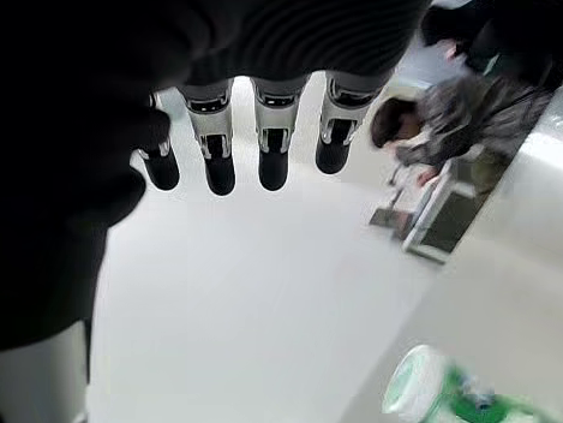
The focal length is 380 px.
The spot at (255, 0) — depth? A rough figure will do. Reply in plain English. About 68 mm from the camera.
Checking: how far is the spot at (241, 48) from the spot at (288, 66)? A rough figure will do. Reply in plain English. Just about 12 mm.
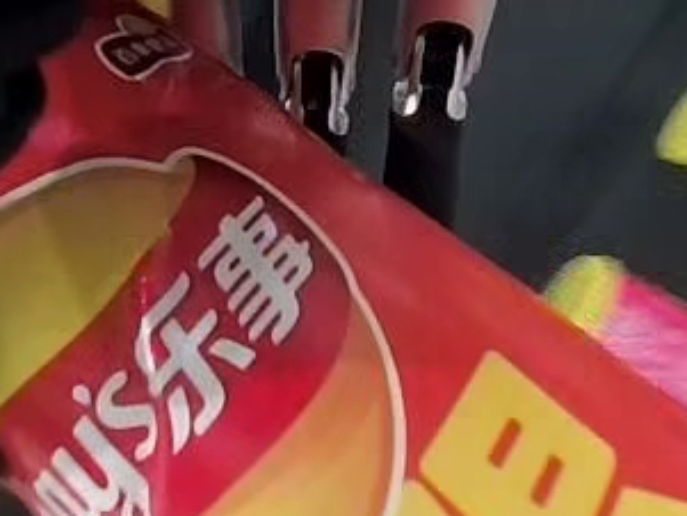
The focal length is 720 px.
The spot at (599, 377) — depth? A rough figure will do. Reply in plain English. About 102 mm from the camera.
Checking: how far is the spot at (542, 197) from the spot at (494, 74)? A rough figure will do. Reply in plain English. Just about 108 mm.
